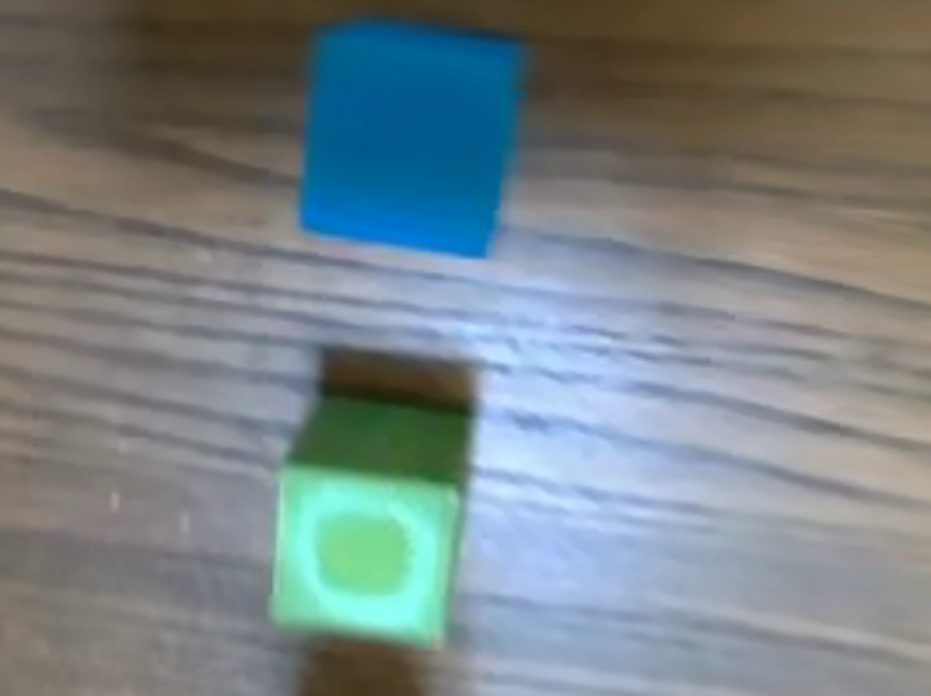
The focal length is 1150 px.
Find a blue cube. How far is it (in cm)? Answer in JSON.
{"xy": [411, 134], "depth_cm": 14.7}
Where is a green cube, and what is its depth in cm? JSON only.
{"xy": [372, 543], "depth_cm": 16.5}
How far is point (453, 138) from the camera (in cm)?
14.7
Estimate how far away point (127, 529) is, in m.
0.20
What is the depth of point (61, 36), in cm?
17.4
